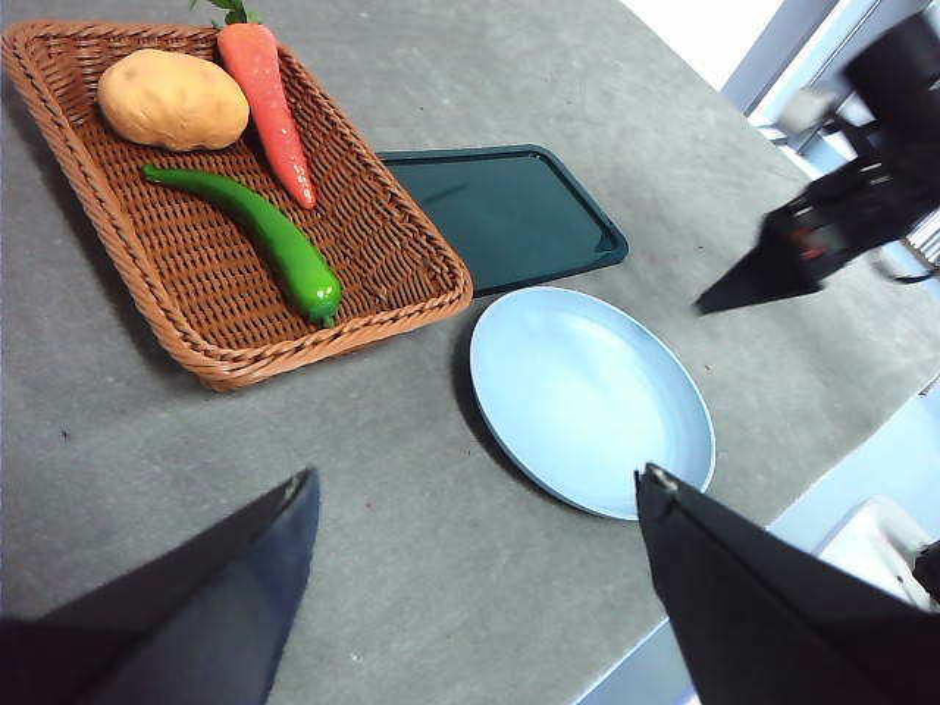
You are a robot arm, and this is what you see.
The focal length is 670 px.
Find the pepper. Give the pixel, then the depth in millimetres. (298, 263), 411 millimeters
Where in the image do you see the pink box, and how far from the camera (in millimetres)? Not in view.
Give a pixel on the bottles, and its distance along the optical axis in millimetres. No bottles in this image.
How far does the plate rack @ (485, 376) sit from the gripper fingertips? No plate rack in view.
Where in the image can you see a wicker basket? (338, 332)
